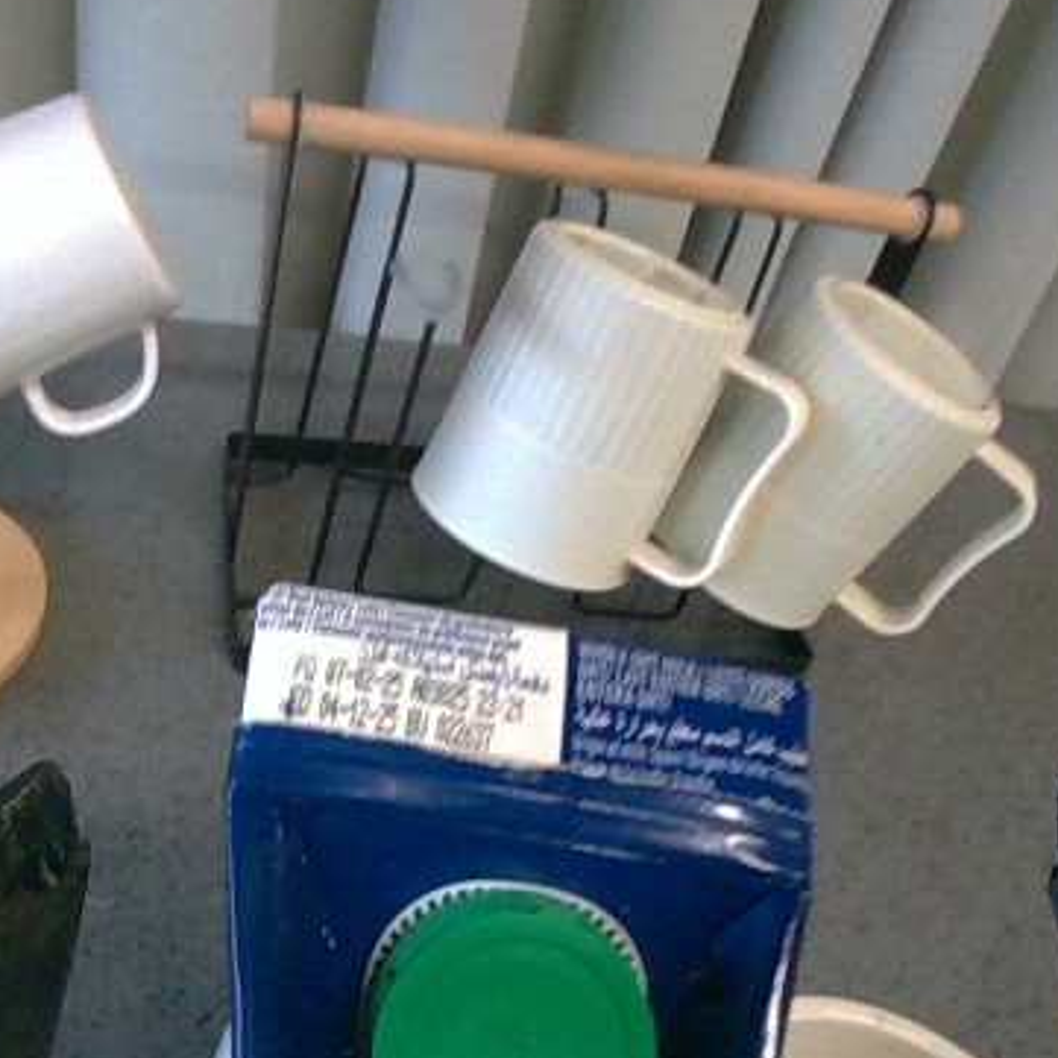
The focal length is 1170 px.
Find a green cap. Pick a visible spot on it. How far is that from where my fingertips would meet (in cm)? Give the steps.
Where the fingertips would meet: pixel (545, 780), depth ≈ 10.2 cm
Green cap: pixel (508, 1047), depth ≈ 11.8 cm
Forward = object depth − fingertip depth = 11.8 − 10.2 = 1.6 cm
Right of the fingertips ≈ -0.2 cm
Down from the fingertips ≈ 3.0 cm
Distance = √(forward² + right² + down²) = √(1.6² + (-0.2)² + 3.0²) = 3.4 cm
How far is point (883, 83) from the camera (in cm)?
55.7
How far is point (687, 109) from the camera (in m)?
0.549
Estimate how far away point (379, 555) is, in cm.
46.4
